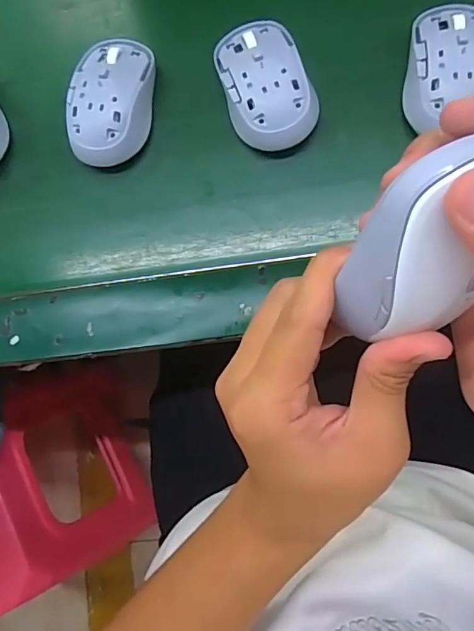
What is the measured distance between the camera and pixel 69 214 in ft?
1.30

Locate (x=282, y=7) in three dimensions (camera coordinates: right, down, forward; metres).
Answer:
(0.040, -0.271, 0.427)

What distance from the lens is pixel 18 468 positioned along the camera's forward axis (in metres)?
0.72

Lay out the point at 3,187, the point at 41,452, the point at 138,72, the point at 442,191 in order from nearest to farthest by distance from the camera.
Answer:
the point at 442,191 < the point at 138,72 < the point at 3,187 < the point at 41,452

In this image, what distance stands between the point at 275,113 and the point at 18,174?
0.719 feet

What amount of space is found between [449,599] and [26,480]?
1.988 feet

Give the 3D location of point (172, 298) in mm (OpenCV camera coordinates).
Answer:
(-49, -13, 369)

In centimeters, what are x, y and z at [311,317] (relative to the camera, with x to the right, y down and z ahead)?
(2.9, 0.1, 18.6)

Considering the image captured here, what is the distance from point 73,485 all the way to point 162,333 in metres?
0.93

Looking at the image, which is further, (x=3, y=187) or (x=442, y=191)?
(x=3, y=187)

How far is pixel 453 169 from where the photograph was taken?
0.14 metres

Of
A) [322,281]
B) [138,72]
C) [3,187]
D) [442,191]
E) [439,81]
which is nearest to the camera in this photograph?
[442,191]

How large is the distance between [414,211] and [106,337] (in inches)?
11.16

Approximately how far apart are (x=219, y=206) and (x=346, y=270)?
213mm

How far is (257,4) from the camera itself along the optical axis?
1.403 ft

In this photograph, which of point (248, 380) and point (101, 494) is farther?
point (101, 494)

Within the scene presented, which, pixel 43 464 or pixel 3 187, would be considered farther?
pixel 43 464

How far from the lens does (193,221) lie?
1.237 ft

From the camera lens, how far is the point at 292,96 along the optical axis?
34.2cm

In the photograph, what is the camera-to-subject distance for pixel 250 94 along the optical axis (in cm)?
34.4

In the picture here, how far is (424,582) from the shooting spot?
12.47 inches

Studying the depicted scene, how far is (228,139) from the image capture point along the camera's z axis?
1.238ft

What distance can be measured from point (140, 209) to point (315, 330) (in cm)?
24.2
